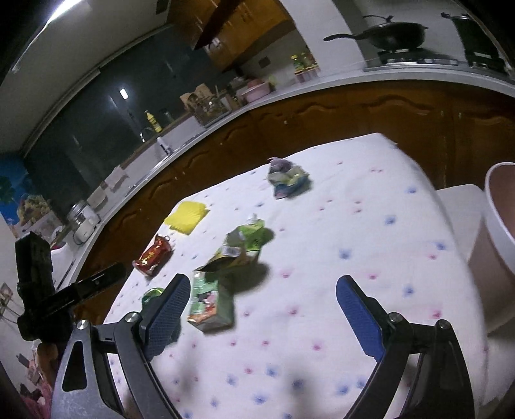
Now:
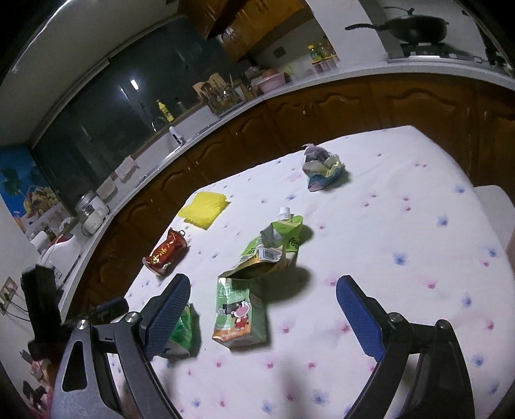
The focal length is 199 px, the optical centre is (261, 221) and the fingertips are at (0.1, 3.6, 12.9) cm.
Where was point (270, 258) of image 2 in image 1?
[231, 254]
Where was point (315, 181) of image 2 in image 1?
[280, 189]
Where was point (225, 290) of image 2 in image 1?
[199, 282]
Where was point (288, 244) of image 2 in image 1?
[251, 244]
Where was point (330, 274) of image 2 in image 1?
[285, 268]
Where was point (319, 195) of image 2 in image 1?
[283, 202]
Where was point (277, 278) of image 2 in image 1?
[242, 273]
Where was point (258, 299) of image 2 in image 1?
[226, 290]
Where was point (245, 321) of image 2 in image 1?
[212, 305]
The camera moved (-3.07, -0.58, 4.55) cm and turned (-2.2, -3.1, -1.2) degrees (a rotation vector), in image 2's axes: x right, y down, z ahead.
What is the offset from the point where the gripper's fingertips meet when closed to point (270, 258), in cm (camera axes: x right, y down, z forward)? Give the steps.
Match in image 1: (231, 254)
Lens distortion: small
Without the rotation = (231, 254) rotated by (2.2, 3.1, 1.2) degrees = (241, 245)
Shift in x = 241 - 270 = -29 px
Pixels from centre = 241 - 261 = -20 px
Depth = (focal length * move right - pixels from centre * move ahead) / shift = (199 * (-3.07) - (-20) * 4.55) / (-29) = (-610.93 - (-91)) / (-29) = -519.93 / (-29) = 17.9 cm
Right of the camera = (x - centre x) * depth / focal length = (270 - 261) * 17.9 / 199 = 0.8 cm
Down from the camera = (y - centre y) * depth / focal length = (258 - 221) * 17.9 / 199 = 3.3 cm
From the fingertips = (right, down, depth) - fingertips = (0.8, 3.3, 17.9) - (0.1, 3.6, 12.9) = (0.7, -0.3, 5.0) cm
Between the fingers? no
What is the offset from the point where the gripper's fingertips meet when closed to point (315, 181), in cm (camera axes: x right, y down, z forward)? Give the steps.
Match in image 1: (280, 189)
Lens distortion: too large to triangulate
Estimated depth: about 29.6 cm
Right of the camera: about 8.4 cm
Down from the camera: about -6.2 cm
From the fingertips = (right, down, depth) - fingertips = (8.4, -6.2, 29.6) - (0.1, 3.6, 12.9) = (8.3, -9.8, 16.7) cm
Between the fingers? no
